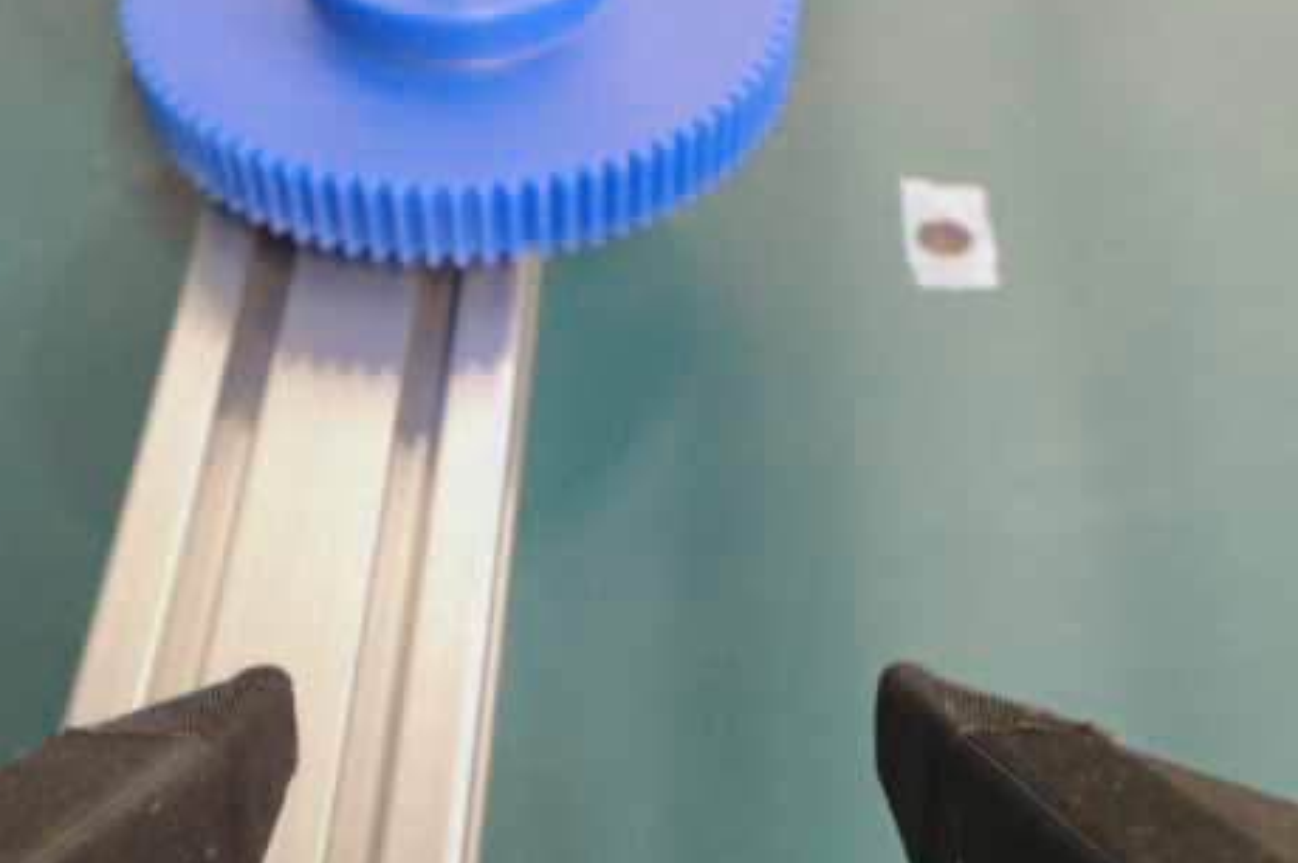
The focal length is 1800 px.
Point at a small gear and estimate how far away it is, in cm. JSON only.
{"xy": [413, 117], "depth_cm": 30.1}
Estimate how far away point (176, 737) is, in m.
0.137
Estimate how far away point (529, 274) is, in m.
0.323
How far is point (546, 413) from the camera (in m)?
0.335
